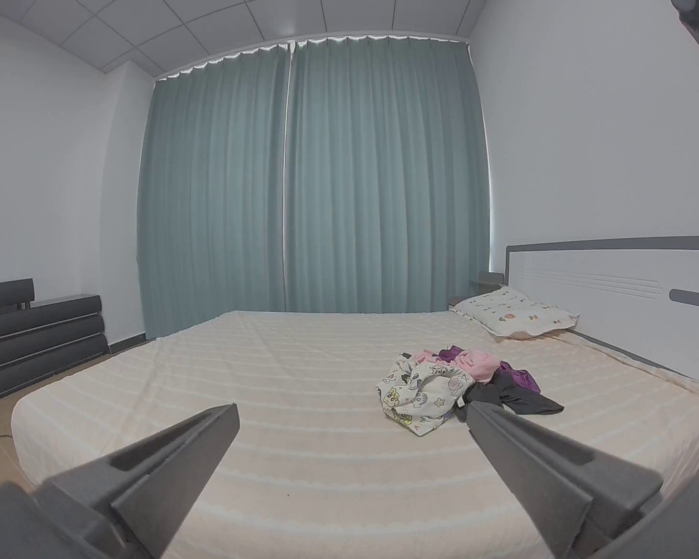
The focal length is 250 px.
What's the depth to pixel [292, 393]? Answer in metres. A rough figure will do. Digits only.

0.63

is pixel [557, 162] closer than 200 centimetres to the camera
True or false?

true

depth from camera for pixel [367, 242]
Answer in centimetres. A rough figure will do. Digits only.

195

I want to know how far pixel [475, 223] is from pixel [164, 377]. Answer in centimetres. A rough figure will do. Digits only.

221

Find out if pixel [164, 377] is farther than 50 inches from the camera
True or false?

false

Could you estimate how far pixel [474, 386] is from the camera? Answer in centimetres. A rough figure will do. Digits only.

52

